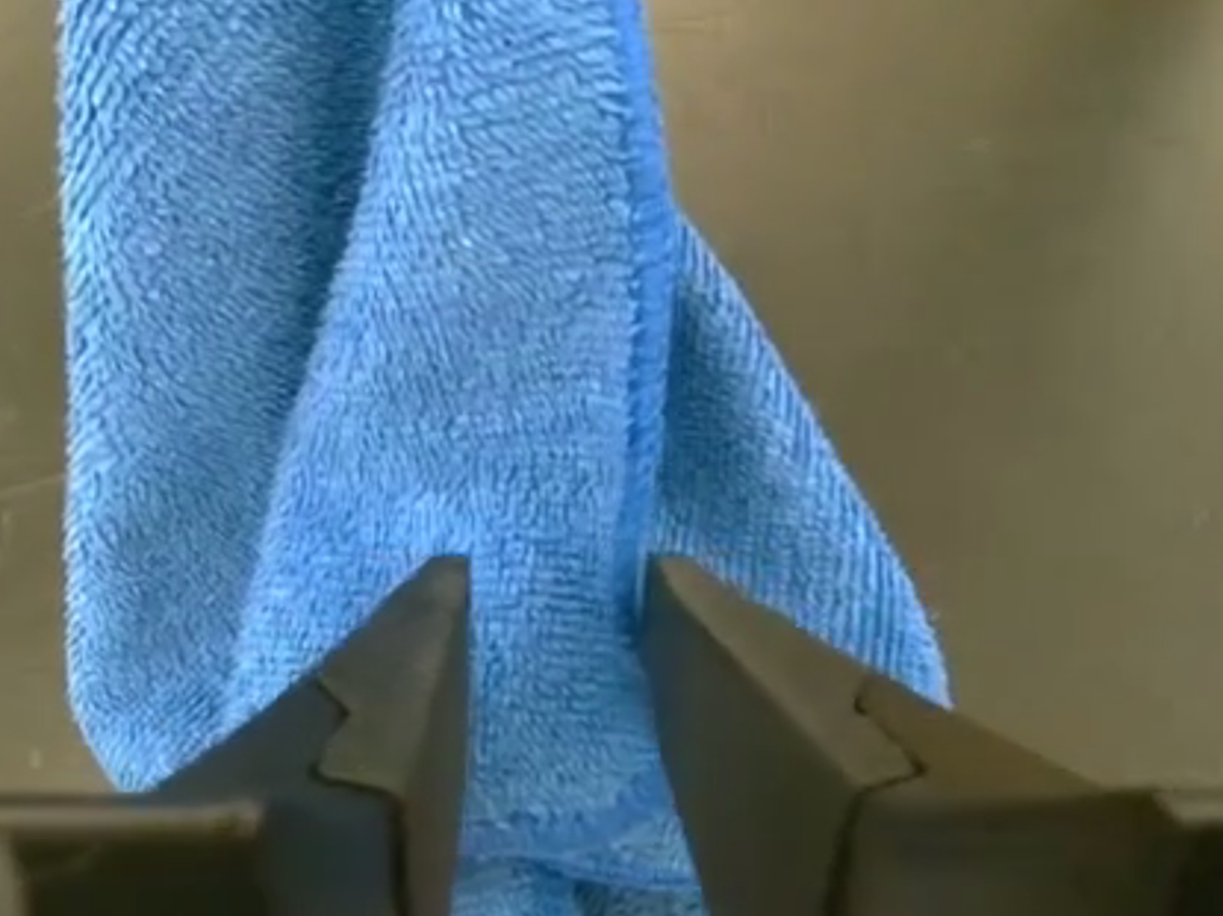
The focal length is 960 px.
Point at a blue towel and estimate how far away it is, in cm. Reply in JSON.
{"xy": [422, 354], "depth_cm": 11.9}
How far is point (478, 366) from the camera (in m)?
0.118
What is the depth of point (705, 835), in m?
0.085
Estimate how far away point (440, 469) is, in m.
0.120
